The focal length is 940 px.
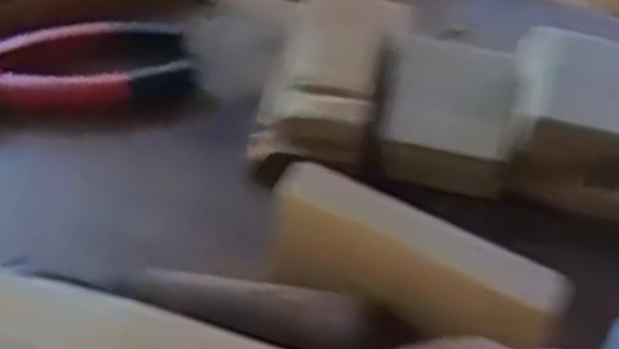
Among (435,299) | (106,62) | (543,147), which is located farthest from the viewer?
(106,62)

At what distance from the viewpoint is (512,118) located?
0.487 metres

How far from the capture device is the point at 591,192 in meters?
0.479

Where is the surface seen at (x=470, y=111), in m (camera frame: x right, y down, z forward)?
(0.084, -0.033, 0.494)

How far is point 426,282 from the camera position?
15.78 inches

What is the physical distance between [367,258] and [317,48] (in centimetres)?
14.9

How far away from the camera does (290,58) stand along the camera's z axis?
0.513 m

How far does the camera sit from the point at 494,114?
19.37 inches

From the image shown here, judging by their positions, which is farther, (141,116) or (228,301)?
(141,116)

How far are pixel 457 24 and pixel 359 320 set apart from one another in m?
0.437

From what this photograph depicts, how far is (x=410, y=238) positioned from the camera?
0.406m

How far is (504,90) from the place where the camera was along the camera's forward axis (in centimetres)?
49.6

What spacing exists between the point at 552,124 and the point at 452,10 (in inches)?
13.06

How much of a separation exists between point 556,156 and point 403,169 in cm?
7.7

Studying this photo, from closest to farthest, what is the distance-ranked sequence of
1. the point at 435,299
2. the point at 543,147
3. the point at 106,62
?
the point at 435,299 → the point at 543,147 → the point at 106,62

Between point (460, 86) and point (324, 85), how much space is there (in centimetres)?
7.2

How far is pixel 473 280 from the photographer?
0.397m

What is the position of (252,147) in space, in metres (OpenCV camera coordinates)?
(-0.030, -0.014, 0.488)

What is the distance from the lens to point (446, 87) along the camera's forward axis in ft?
1.642

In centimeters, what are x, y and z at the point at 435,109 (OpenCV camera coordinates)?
(6.6, -3.4, 49.7)

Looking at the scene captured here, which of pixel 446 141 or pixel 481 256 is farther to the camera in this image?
pixel 446 141

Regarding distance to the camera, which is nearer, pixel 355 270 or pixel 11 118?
pixel 355 270

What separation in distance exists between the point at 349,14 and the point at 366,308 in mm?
193
